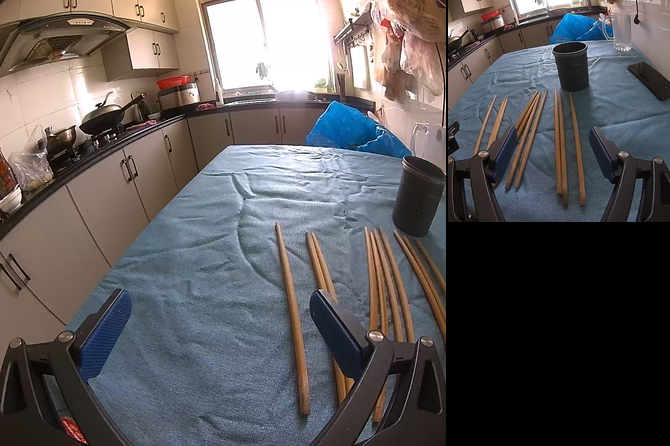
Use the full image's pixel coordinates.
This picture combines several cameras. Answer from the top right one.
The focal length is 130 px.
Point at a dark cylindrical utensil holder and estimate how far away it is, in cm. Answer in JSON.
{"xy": [573, 66], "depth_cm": 26.8}
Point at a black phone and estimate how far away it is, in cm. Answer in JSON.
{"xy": [652, 79], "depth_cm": 26.3}
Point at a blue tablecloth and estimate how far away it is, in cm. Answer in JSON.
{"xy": [628, 116], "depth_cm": 21.5}
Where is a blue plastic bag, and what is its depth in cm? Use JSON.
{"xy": [576, 28], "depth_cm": 79.0}
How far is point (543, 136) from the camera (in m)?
0.229
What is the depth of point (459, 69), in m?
0.967
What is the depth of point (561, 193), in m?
0.134
